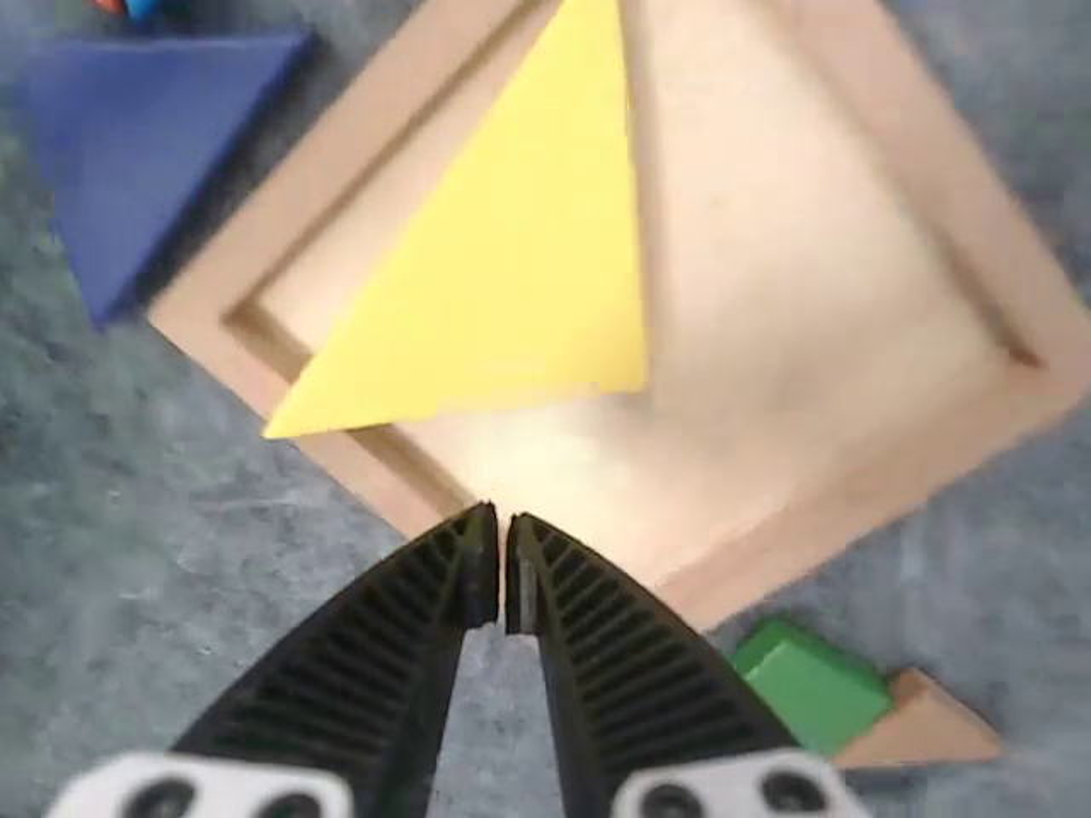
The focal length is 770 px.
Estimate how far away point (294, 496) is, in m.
0.162
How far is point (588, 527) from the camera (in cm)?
16.1
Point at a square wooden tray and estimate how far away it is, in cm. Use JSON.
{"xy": [865, 322], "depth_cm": 13.9}
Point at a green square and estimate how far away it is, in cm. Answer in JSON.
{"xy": [824, 691], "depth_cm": 17.2}
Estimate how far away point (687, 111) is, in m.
0.124
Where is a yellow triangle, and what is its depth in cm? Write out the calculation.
Location: (502, 302)
Edge pixels: (423, 204), (643, 359)
Size in pixels = sqrt((643 - 423)**2 + (359 - 204)**2) = 269 px
Real size ~ 4.4 cm
Distance = focal length * real size / size in pixels = 770 * 4.4 / 269 = 12.6 cm
